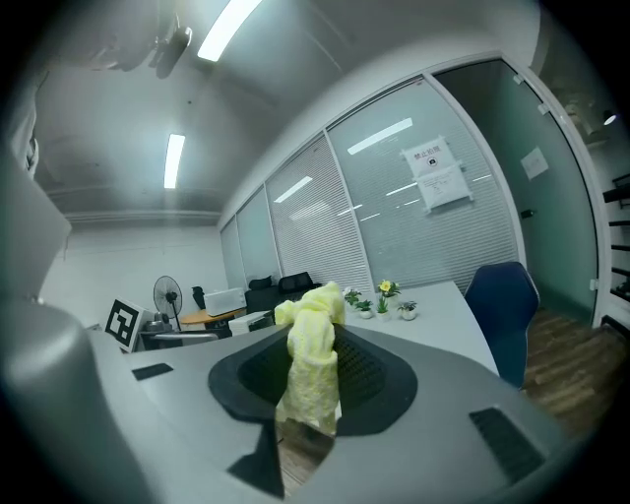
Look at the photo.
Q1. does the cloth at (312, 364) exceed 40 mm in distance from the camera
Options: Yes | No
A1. Yes

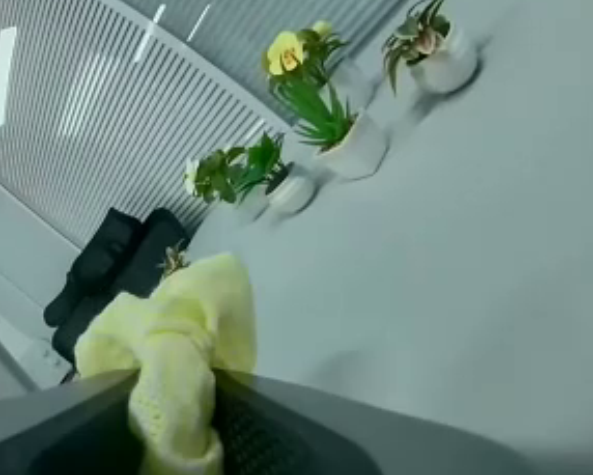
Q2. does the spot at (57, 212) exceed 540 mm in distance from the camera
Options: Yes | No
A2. Yes

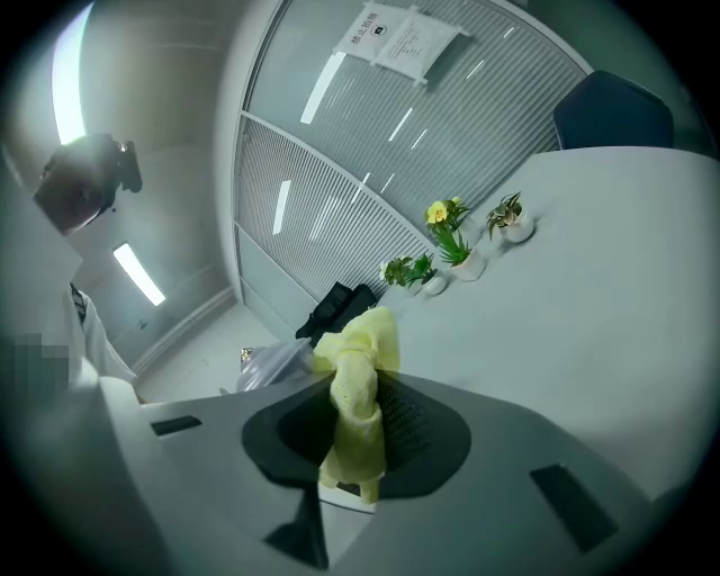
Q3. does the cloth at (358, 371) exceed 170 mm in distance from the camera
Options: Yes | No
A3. No

